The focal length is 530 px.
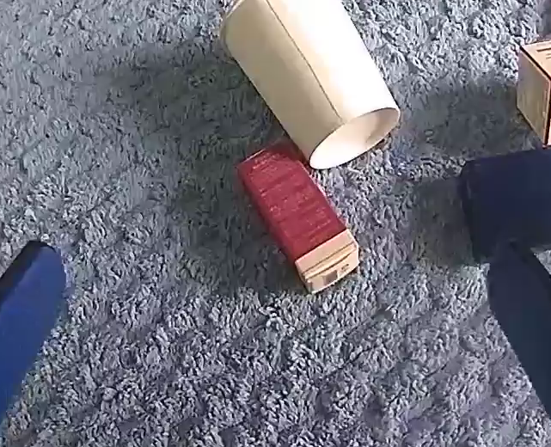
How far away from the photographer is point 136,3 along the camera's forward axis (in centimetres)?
26.6

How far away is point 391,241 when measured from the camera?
20.8 centimetres

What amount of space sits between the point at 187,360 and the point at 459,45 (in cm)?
19.1

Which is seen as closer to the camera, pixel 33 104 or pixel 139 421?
pixel 139 421

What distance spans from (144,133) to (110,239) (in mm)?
52

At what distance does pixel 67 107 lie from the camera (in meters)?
0.243

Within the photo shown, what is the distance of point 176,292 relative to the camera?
207mm

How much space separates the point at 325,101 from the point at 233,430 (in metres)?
0.131

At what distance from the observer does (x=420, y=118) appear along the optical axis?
22.6cm

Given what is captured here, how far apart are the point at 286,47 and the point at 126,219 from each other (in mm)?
99

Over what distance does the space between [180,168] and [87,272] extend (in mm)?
61

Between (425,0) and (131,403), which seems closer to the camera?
(131,403)

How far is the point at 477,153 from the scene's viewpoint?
0.714ft

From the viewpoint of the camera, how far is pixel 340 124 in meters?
0.202

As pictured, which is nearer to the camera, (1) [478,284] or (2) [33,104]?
(1) [478,284]

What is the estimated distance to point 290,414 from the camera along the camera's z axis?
0.613 feet

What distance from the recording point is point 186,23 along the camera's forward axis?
0.258 meters

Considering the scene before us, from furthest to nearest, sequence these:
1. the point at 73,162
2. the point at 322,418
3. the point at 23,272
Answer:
the point at 73,162 → the point at 322,418 → the point at 23,272

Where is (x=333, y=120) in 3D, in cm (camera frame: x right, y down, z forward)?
(2.3, -4.0, 20.3)

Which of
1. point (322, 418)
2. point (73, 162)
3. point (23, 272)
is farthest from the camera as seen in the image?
point (73, 162)

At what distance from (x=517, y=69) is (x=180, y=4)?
0.180 meters

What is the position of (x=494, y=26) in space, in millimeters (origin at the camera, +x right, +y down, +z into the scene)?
(114, -98, 242)

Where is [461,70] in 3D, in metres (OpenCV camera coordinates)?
(0.090, -0.071, 0.234)
